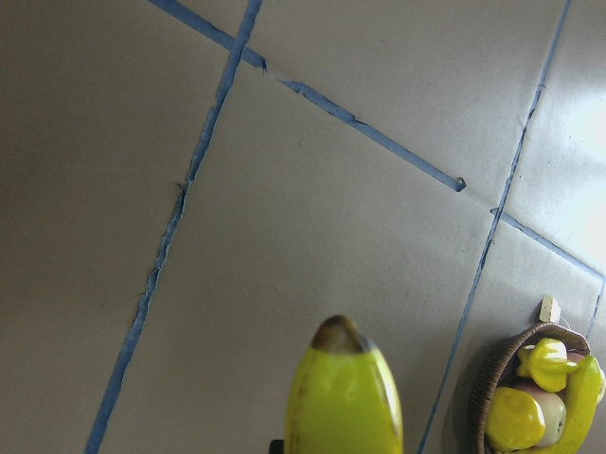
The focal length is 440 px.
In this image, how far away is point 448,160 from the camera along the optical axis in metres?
0.48

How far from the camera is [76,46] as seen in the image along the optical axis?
264mm

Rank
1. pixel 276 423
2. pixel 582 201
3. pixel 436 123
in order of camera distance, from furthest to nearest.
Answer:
pixel 582 201 > pixel 436 123 > pixel 276 423

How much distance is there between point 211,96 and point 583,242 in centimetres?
67.1

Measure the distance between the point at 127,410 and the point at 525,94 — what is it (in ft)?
1.82

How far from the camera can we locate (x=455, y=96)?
0.47 m

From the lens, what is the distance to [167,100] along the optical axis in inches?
11.81

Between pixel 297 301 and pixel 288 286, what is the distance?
0.062 feet

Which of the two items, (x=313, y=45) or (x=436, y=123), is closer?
(x=313, y=45)

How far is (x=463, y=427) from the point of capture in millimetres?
591

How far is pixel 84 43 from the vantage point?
0.27m

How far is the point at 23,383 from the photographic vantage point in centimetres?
27.7

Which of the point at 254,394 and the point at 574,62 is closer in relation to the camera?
the point at 254,394

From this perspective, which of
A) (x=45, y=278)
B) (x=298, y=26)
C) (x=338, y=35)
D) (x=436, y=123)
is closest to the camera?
(x=45, y=278)

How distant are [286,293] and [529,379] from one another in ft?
1.39

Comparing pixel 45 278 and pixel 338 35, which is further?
pixel 338 35

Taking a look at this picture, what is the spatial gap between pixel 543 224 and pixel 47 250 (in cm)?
61.5

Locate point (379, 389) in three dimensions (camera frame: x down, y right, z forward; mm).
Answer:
(48, 23, 132)

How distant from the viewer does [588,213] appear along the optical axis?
2.339 feet

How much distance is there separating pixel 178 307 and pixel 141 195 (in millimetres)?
89

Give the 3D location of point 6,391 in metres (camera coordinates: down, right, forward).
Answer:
(0.101, -0.185, 0.272)

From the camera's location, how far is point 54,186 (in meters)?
0.27

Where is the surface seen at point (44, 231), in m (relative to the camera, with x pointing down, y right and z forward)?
(0.001, -0.159, 0.271)
